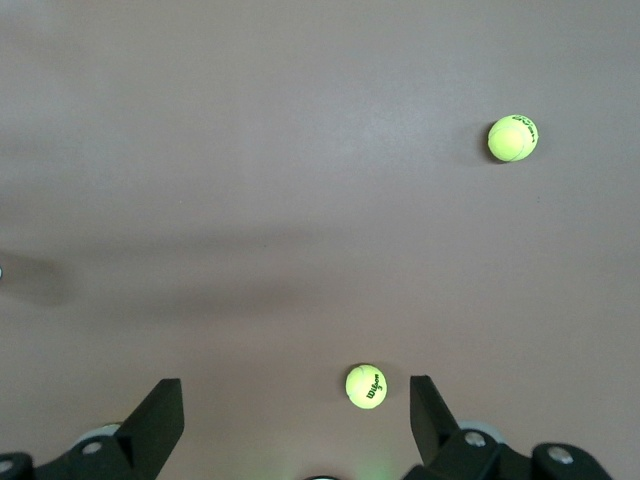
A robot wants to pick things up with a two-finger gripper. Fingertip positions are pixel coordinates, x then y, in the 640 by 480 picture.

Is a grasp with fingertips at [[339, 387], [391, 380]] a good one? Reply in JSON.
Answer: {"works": true}

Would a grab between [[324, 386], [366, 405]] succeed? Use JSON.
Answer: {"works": false, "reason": "slips"}

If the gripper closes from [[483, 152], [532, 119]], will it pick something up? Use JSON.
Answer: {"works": true}

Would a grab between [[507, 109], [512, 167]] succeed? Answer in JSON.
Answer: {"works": true}

